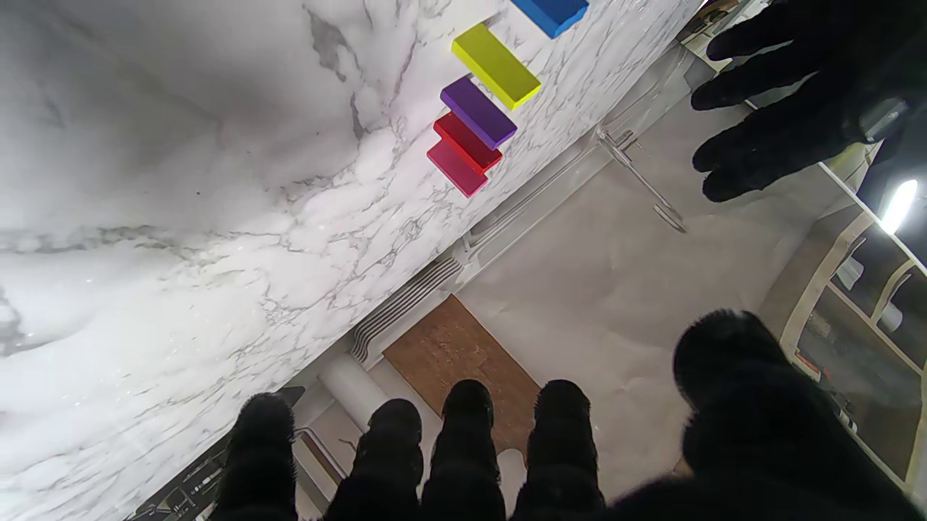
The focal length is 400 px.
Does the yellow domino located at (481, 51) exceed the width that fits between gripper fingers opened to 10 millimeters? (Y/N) Y
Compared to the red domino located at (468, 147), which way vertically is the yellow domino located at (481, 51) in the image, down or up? up
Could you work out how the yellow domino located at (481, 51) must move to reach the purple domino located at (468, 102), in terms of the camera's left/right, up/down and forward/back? left 5 millimeters, down 12 millimeters and forward 31 millimeters
